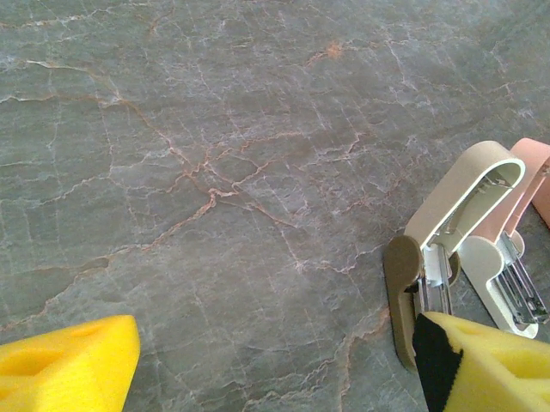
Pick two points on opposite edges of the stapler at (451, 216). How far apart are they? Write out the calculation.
Physical size ≈ 9.9 cm
Edges: (392, 330), (491, 141)
Size in pixels = √((491 - 392)² + (330 - 141)²) = 213 px
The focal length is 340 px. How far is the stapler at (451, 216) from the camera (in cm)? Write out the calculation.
Depth = focal length × physical size / size in pixels = 340 × 9.9 / 213 = 15.8 cm
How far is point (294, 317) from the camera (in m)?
0.152
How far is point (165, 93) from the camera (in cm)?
17.4
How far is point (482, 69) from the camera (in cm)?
31.7
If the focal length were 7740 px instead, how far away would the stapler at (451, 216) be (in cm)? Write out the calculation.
Depth = focal length × physical size / size in pixels = 7740 × 9.9 / 213 = 359.7 cm
